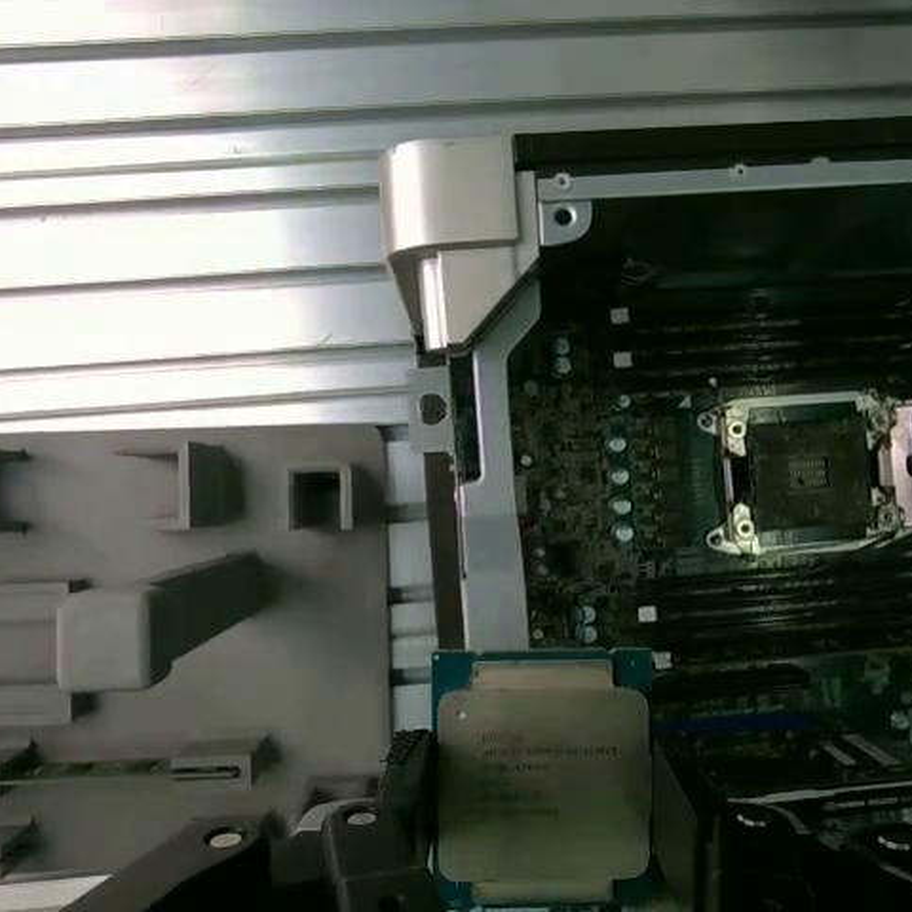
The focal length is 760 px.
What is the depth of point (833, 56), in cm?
38.5
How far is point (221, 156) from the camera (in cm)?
37.1
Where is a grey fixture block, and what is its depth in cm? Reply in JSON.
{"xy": [122, 635], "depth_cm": 22.0}
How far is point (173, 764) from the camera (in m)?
0.337
